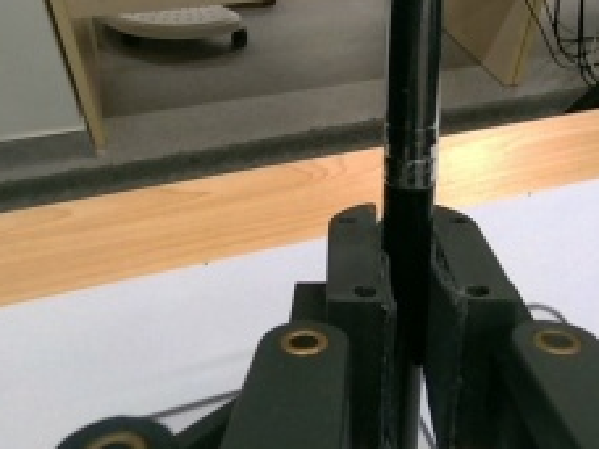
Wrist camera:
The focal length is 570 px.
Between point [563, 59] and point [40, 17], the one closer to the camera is point [40, 17].
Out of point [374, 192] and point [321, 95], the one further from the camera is point [321, 95].
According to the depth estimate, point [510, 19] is 158.6 cm from the camera.
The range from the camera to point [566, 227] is 32.3 cm.
